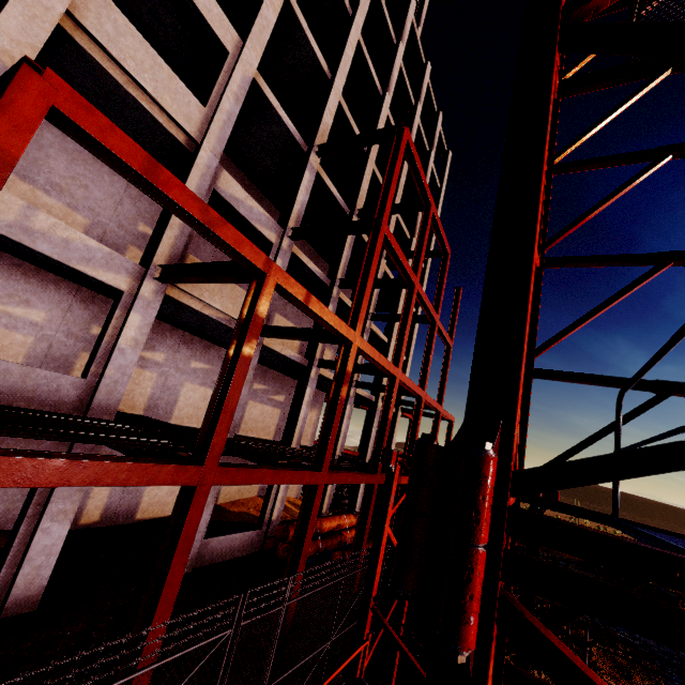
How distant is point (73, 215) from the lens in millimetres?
10617

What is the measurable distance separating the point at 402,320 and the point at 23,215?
38.3ft

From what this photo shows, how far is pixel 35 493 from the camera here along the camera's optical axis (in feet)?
23.4

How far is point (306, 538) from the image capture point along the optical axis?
8.77 m

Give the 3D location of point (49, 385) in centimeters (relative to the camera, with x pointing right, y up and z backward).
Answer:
(-615, -91, -720)

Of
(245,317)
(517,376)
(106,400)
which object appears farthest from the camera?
(106,400)

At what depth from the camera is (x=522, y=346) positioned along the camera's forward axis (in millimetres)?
1284

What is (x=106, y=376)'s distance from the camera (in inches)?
314

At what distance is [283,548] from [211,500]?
3947mm

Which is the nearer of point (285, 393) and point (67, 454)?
point (67, 454)

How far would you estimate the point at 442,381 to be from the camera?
20.7 meters

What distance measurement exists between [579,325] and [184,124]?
34.7 ft

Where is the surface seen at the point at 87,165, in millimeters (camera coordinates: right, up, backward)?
(-8070, 5600, -10828)

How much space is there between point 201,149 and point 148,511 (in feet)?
43.3

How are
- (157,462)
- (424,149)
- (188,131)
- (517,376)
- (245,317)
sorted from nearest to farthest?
(517,376), (157,462), (245,317), (188,131), (424,149)

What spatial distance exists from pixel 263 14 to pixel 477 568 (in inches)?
611

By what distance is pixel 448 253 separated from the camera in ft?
61.3

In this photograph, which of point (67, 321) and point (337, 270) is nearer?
point (67, 321)

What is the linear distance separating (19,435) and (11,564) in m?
4.90

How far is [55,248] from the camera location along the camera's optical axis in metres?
7.09

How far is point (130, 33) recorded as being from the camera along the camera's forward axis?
7969 mm

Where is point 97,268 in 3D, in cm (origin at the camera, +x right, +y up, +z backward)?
(-556, 169, -779)

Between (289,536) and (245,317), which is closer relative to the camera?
(245,317)
